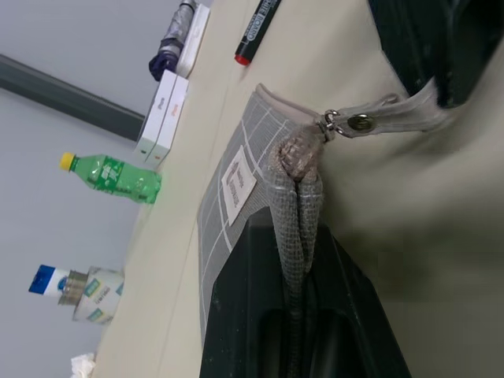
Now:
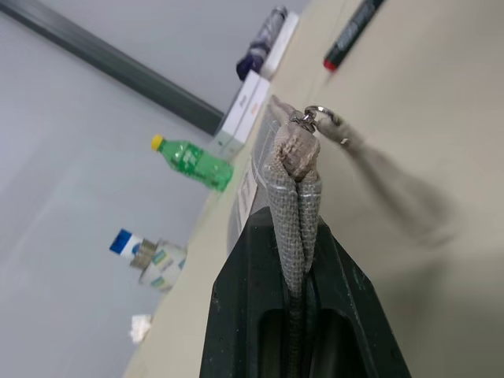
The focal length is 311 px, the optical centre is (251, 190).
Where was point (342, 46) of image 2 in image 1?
[251, 38]
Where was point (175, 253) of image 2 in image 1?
[110, 280]
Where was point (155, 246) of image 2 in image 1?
[85, 276]
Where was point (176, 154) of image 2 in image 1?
[93, 171]
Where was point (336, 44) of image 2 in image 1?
[246, 38]
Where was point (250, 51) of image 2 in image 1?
[161, 49]
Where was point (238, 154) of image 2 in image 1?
[164, 162]
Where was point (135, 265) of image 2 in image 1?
[64, 302]
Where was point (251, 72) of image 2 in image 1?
[166, 71]
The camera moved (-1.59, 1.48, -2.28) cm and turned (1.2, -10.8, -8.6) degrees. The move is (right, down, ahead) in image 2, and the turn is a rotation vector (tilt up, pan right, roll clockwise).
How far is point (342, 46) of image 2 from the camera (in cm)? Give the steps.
Same point in image 1: (251, 38)
Lens distortion: small
Without the rotation = (251, 38) rotated by (-1.2, 10.8, 8.6) degrees = (333, 48)
Parallax in x = 333 - 342 = -9 px, too small to triangulate
Depth ~ 32.3 cm
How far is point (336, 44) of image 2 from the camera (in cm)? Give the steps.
Same point in image 1: (246, 38)
Lens distortion: small
Without the rotation = (246, 38) rotated by (-1.2, 10.8, 8.6) degrees = (327, 48)
Parallax in x = 327 - 336 = -9 px, too small to triangulate
Depth ~ 32.7 cm
